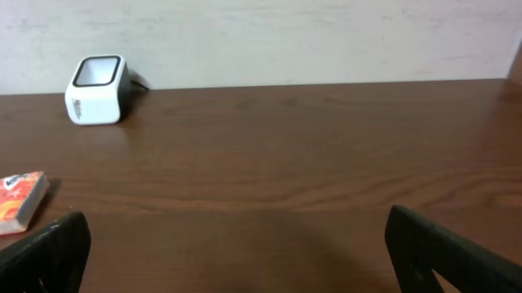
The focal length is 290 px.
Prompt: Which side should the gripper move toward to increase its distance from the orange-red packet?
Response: right

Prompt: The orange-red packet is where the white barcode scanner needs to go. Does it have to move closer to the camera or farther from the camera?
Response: closer

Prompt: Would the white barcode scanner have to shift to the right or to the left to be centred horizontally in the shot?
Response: right

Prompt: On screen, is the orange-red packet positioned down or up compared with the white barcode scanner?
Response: down

